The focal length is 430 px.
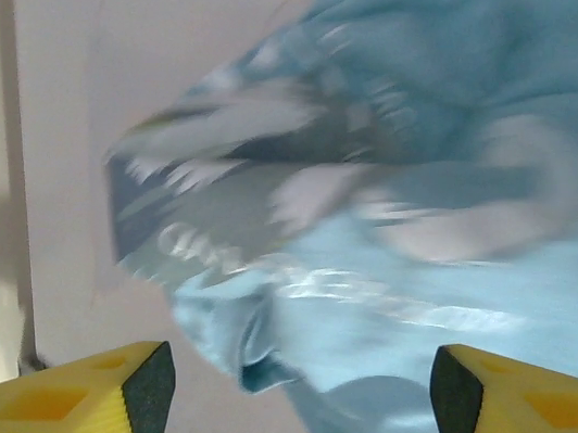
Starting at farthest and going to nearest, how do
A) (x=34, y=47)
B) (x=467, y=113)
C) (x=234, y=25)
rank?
(x=34, y=47) > (x=234, y=25) > (x=467, y=113)

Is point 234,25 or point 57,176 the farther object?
point 57,176

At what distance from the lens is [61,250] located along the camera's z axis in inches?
20.12

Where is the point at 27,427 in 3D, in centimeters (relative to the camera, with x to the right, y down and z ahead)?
(-3.6, 2.9, 6.0)

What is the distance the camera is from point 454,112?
0.743 feet

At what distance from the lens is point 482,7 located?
0.213 meters

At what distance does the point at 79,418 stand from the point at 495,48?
0.763 feet

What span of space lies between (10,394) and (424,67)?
23.3 centimetres

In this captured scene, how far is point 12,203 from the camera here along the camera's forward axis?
585mm

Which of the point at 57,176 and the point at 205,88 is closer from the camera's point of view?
the point at 205,88

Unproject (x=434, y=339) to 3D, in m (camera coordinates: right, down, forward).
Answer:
(0.071, 0.060, 0.207)

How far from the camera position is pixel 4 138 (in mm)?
566

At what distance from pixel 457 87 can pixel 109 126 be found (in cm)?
33.1

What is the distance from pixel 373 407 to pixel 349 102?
0.576ft

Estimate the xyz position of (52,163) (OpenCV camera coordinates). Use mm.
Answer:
(-275, -62, 498)

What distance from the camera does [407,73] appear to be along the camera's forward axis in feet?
0.787

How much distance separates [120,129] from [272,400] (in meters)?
0.282

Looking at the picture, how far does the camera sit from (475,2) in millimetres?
215

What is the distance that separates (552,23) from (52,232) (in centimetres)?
53.3

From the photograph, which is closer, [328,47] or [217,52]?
[328,47]

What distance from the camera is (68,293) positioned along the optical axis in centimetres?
51.2

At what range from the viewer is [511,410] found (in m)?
0.063

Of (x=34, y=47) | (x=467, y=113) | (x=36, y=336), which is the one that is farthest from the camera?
(x=36, y=336)
